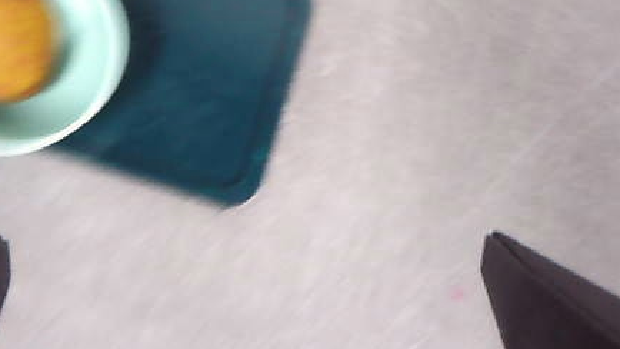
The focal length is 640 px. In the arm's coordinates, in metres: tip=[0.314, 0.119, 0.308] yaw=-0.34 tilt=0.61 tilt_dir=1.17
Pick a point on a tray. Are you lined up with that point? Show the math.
Tray: at (207, 75)
Where the gripper would land, going straight down: (220, 255)
Gap right in the image ~ -0.011 m
Gap up in the image ~ 0.113 m
Image right, in the arm's axes = (cos(yaw), sin(yaw)) = (cos(-0.34), sin(-0.34)) = (0.943, -0.333)
Image up, in the arm's axes = (-sin(yaw), cos(yaw)) = (0.333, 0.943)
Move = gap right * image right + gap up * image up = -0.011 * (0.943, -0.333) + 0.113 * (0.333, 0.943) = (0.027, 0.110) m
Target = tip + move = (0.314, 0.119) + (0.027, 0.110) = (0.341, 0.229) m
Length of the move = sqrt(0.027**2 + 0.110**2) = 0.113 m
Lined up (within 0.02 m)? 0.113 >= 0.02, so no
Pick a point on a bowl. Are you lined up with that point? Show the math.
Bowl: at (89, 59)
Where the gripper would land, going straight down: (220, 255)
Gap right in the image ~ -0.080 m
Gap up in the image ~ 0.110 m
Image right, in the arm's axes = (cos(yaw), sin(yaw)) = (cos(-0.34), sin(-0.34)) = (0.943, -0.333)
Image up, in the arm's axes = (-sin(yaw), cos(yaw)) = (0.333, 0.943)
Move = gap right * image right + gap up * image up = -0.080 * (0.943, -0.333) + 0.110 * (0.333, 0.943) = (-0.039, 0.130) m
Target = tip + move = (0.314, 0.119) + (-0.039, 0.130) = (0.275, 0.249) m
Length of the move = sqrt((-0.039)**2 + 0.130**2) = 0.136 m
Lined up (within 0.02 m)? 0.136 >= 0.02, so no
